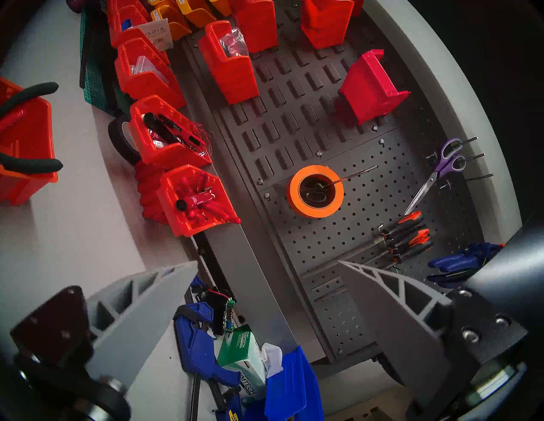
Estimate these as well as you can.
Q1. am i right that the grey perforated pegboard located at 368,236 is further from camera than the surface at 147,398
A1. Yes

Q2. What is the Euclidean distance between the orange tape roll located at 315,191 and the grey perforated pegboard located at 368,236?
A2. The distance is about 16.7 centimetres.

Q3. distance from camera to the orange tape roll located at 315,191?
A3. 44.5 centimetres, roughly.

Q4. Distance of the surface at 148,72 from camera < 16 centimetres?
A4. No

